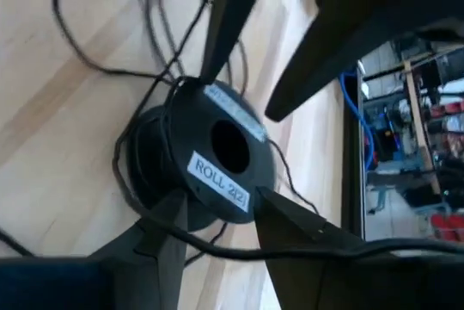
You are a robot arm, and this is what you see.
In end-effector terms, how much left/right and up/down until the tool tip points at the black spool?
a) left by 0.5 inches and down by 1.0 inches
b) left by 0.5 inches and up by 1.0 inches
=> b
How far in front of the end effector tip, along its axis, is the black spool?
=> 0.5 inches
